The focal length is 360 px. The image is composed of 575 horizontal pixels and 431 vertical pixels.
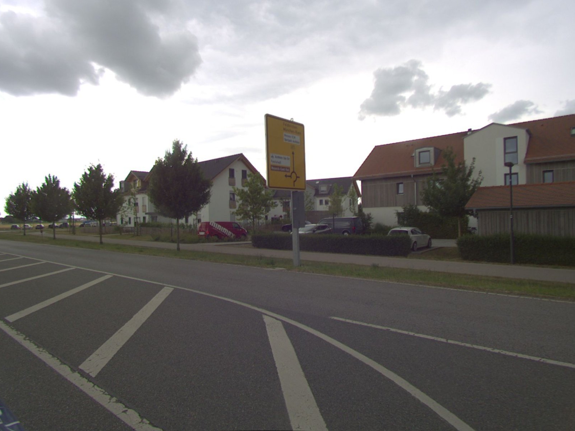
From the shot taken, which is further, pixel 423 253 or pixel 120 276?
pixel 423 253

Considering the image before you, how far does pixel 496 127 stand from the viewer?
1205 inches

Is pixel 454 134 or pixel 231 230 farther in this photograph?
pixel 454 134

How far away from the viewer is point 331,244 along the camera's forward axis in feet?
71.9

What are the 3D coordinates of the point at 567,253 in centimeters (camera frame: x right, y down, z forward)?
(1131, 149, 1517)

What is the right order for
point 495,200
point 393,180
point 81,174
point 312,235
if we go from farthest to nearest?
point 393,180
point 81,174
point 312,235
point 495,200

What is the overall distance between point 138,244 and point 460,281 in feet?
96.0

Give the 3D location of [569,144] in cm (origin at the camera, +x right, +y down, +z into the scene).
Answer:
(2136, -528, 2853)

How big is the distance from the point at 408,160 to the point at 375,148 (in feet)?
20.8

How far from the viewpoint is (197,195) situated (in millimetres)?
22860

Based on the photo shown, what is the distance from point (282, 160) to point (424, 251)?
1251cm

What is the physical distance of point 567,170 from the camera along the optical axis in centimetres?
2767

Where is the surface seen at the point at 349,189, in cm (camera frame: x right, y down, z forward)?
(1160, -480, 6856)

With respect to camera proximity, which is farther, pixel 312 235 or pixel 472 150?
pixel 472 150

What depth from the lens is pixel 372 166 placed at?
38.8 m

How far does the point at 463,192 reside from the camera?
20.1m

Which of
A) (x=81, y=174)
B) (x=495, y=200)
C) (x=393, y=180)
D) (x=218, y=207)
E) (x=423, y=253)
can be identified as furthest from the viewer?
(x=218, y=207)

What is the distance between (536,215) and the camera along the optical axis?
55.7 feet

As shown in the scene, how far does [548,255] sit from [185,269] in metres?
14.6

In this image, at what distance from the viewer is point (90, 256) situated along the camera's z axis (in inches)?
655

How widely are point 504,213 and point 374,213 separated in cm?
1959

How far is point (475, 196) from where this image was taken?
19.7 metres

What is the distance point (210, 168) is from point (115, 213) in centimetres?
1903
